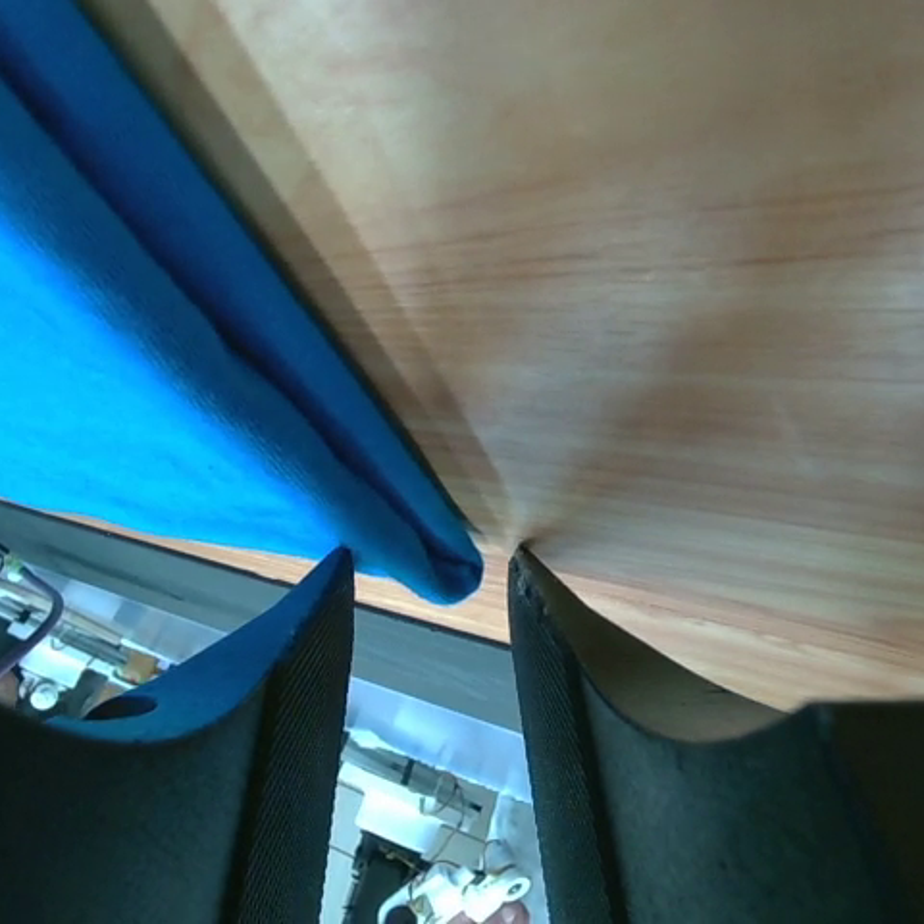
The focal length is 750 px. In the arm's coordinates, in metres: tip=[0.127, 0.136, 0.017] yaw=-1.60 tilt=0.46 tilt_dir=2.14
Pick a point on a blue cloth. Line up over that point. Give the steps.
Blue cloth: pixel (93, 249)
Spot straight below the gripper: (432, 560)
Error right in the image ≈ -0.032 m
Error up in the image ≈ 0.085 m
Image right, in the arm's axes = (cos(yaw), sin(yaw)) = (cos(-1.60), sin(-1.60)) = (-0.029, -1.000)
Image up, in the arm's axes = (-sin(yaw), cos(yaw)) = (1.000, -0.029)
Move = error right * image right + error up * image up = -0.032 * (-0.029, -1.000) + 0.085 * (1.000, -0.029) = (0.086, 0.030) m
Target = tip + move = (0.127, 0.136) + (0.086, 0.030) = (0.213, 0.166) m
Length of the move = sqrt(0.086^2 + 0.030^2) = 0.091 m
Lined up before moving (within 0.02 m)? 0.091 >= 0.02, so no
